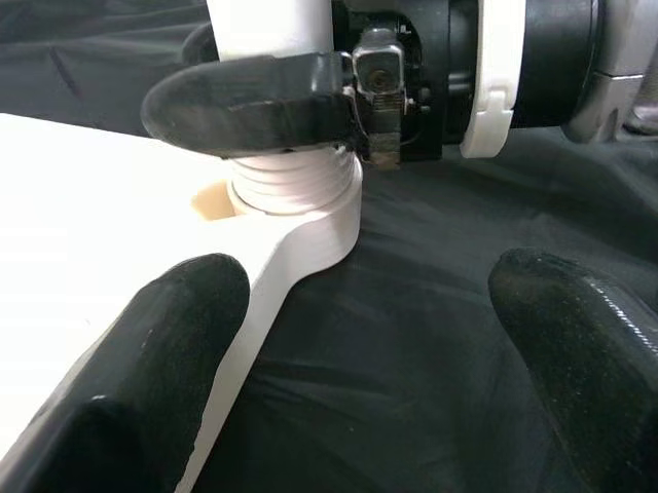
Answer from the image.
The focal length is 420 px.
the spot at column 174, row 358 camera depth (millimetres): 65
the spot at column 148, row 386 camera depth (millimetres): 58
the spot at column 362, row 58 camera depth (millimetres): 88
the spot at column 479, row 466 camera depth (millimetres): 113
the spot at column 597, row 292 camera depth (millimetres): 68
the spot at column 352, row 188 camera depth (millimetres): 150
